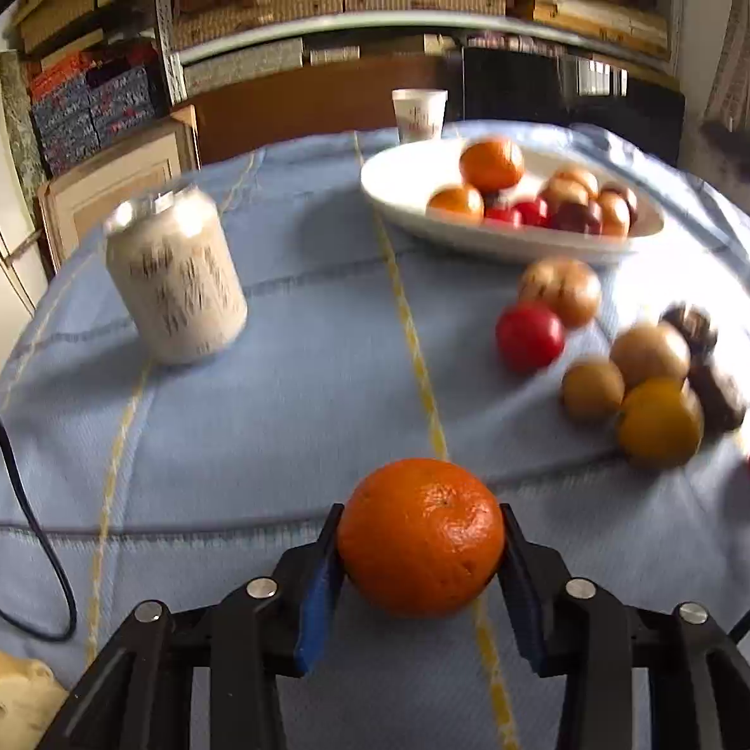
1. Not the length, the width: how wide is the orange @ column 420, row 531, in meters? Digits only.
0.041
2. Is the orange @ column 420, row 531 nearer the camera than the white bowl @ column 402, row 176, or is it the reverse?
orange
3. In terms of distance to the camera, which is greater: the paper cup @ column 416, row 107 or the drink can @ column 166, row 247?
paper cup
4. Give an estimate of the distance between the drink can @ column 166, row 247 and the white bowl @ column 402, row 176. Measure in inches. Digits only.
9.5
